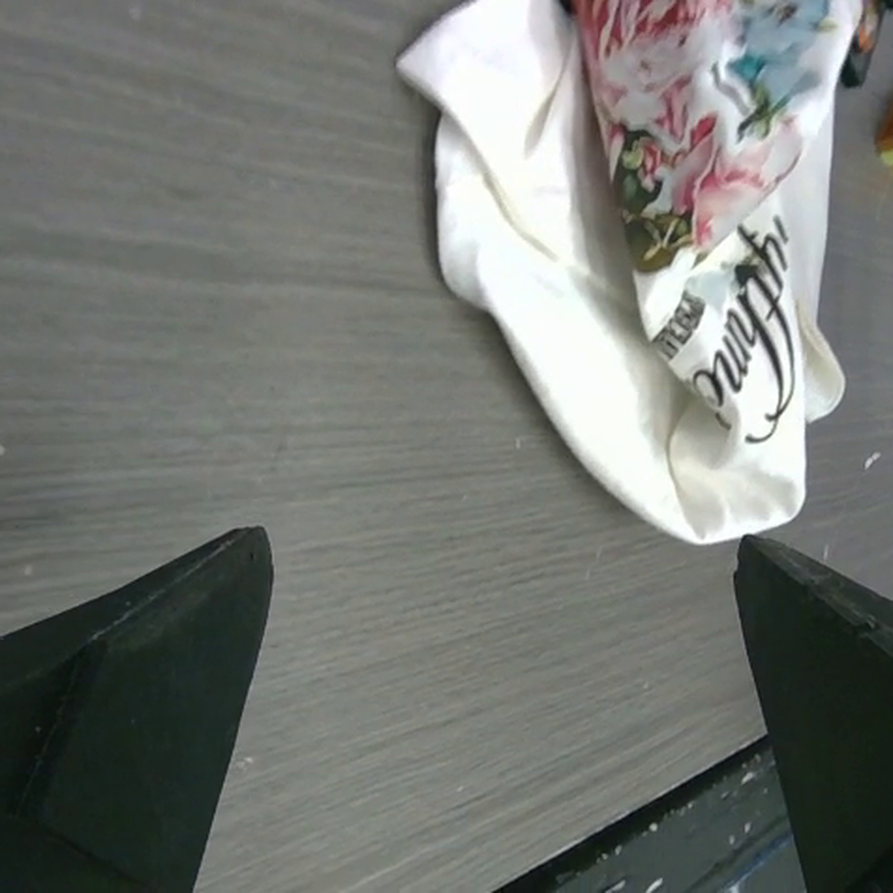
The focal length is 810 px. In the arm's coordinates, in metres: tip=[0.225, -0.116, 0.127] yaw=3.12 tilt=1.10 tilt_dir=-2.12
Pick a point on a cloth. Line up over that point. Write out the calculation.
Cloth: pixel (638, 124)
Going straight down, the gripper lands at: (222, 511)
Offset right in the picture: about 0.137 m
Offset up in the picture: about 0.136 m
Picture right, in the arm's axes = (cos(yaw), sin(yaw)) = (cos(3.12), sin(3.12)) = (-1.000, 0.022)
Picture up, in the arm's axes = (-sin(yaw), cos(yaw)) = (-0.022, -1.000)
Move = offset right * picture right + offset up * picture up = 0.137 * (-1.000, 0.022) + 0.136 * (-0.022, -1.000) = (-0.140, -0.133) m
Goal = tip + move = (0.225, -0.116) + (-0.140, -0.133) = (0.085, -0.249) m
Distance to move = sqrt((-0.140)^2 + (-0.133)^2) = 0.193 m
Lined up before the move (within 0.02 m)? 0.193 >= 0.02, so no
